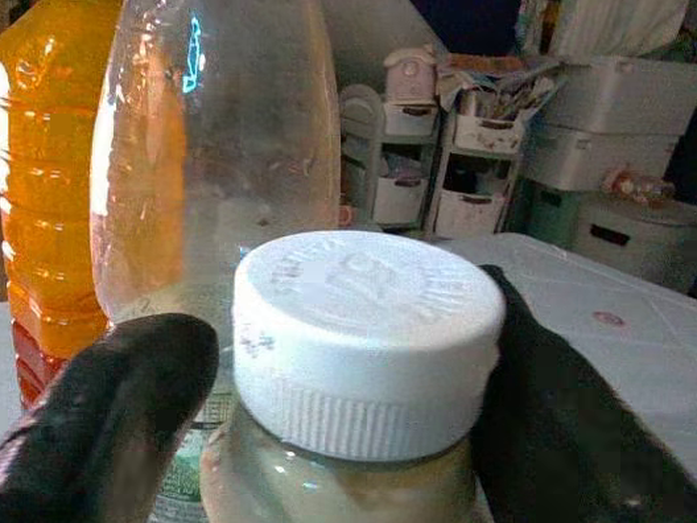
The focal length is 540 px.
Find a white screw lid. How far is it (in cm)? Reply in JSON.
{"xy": [366, 353], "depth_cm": 6.0}
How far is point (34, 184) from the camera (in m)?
0.165
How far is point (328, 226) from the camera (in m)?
0.124
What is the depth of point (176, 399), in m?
0.083
